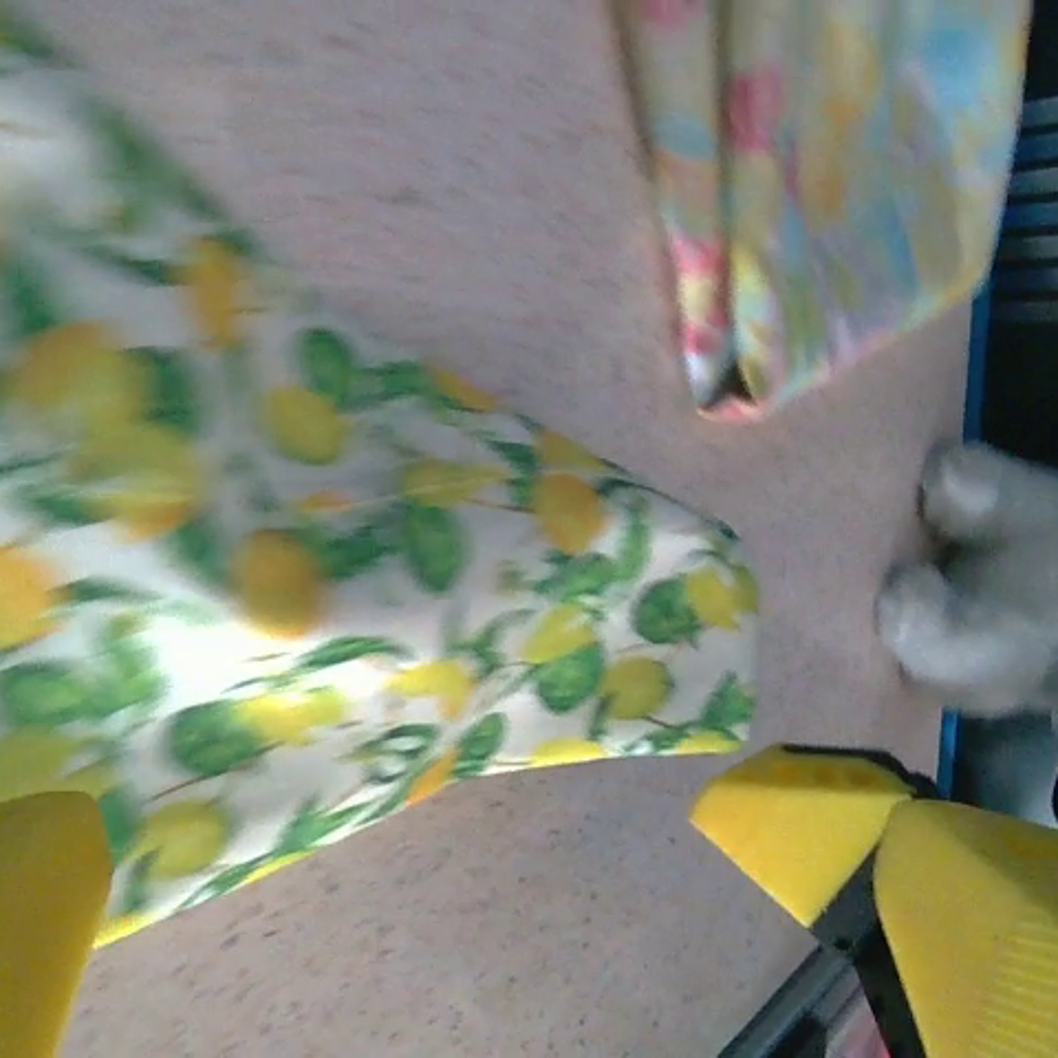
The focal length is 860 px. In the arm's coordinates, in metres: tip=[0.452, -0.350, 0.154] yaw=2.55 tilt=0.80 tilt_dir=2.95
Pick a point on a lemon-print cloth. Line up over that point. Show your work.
Lemon-print cloth: pixel (139, 538)
Going straight down, the gripper lands at: (134, 632)
Offset right in the image ~ 0.001 m
Offset up in the image ~ 0.020 m
Image right, in the arm's axes = (cos(yaw), sin(yaw)) = (cos(2.55), sin(2.55)) = (-0.830, 0.558)
Image up, in the arm's axes = (-sin(yaw), cos(yaw)) = (-0.558, -0.830)
Move = offset right * image right + offset up * image up = 0.001 * (-0.830, 0.558) + 0.020 * (-0.558, -0.830) = (-0.012, -0.016) m
New position = tip + move = (0.452, -0.350) + (-0.012, -0.016) = (0.440, -0.366) m
Distance to move = sqrt((-0.012)**2 + (-0.016)**2) = 0.02000 m
Lined up already (within 0.02 m)? 0.02000 >= 0.02, so no
